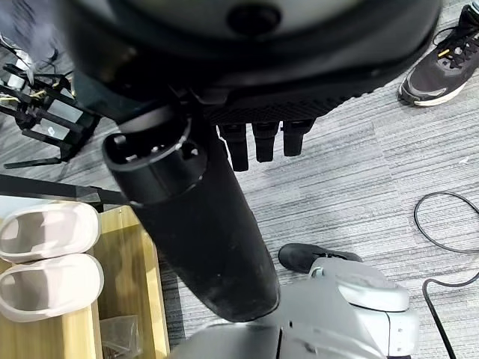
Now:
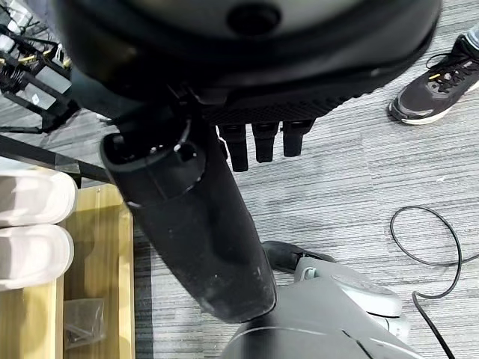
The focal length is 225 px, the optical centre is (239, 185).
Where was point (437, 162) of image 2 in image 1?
[458, 143]
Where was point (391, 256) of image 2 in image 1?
[419, 248]
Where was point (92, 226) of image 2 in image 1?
[118, 247]
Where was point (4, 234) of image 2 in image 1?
[39, 267]
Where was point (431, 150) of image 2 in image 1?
[449, 131]
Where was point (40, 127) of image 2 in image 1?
[59, 157]
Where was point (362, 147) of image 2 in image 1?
[375, 137]
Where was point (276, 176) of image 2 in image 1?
[289, 177]
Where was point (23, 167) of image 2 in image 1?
[48, 203]
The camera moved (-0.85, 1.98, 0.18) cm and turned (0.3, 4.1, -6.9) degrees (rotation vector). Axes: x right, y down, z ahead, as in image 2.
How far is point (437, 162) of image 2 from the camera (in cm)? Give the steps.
Same point in image 1: (458, 143)
Lens distortion: small
With the camera's turn undone = (458, 143) rotated by (-0.3, -4.1, 6.9) degrees = (432, 171)
Parallax in y = 171 - 162 = 9 px, too small to triangulate
Depth by eye: about 51.1 cm
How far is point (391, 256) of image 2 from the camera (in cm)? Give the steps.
Same point in image 1: (419, 248)
Lens distortion: small
With the camera's turn undone = (419, 248) rotated by (-0.3, -4.1, 6.9) degrees = (386, 265)
Parallax in y = 265 - 256 = 9 px, too small to triangulate
Depth by eye: about 50.4 cm
